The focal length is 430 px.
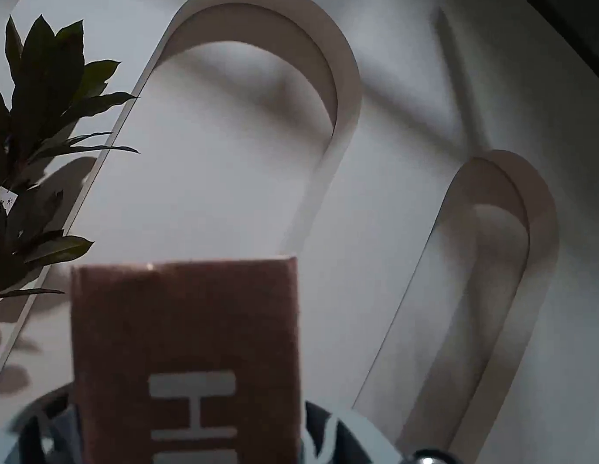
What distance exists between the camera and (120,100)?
3.822ft

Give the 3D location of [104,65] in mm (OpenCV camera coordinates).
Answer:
(-500, -453, 1048)

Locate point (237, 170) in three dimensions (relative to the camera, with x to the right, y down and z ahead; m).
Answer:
(-0.236, -0.253, 1.715)

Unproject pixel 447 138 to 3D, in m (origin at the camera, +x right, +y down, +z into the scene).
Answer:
(0.629, -0.395, 1.902)

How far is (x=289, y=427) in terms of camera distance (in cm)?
8.7

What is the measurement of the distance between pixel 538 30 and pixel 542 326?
146.4 centimetres

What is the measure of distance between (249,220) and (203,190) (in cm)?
22.4

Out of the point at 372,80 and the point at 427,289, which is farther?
the point at 427,289

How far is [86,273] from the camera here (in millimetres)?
78

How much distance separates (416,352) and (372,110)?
1.112 metres

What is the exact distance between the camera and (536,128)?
2.142 metres

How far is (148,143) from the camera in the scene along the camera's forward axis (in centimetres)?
157.0

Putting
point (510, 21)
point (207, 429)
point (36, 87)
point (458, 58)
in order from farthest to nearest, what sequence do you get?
point (510, 21), point (458, 58), point (36, 87), point (207, 429)

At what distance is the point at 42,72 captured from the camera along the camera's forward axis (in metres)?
0.970

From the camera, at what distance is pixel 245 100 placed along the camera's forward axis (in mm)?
1734

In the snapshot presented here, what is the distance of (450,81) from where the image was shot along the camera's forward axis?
6.305 ft

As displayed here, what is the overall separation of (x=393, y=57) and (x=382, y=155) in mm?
411

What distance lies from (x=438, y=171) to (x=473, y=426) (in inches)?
48.60

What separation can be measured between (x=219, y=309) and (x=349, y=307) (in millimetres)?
1650

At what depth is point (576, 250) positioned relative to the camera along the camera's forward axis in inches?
88.75

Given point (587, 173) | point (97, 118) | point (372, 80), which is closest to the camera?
point (97, 118)

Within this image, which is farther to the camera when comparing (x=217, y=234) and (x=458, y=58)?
(x=458, y=58)

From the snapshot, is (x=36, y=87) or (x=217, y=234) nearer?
(x=36, y=87)
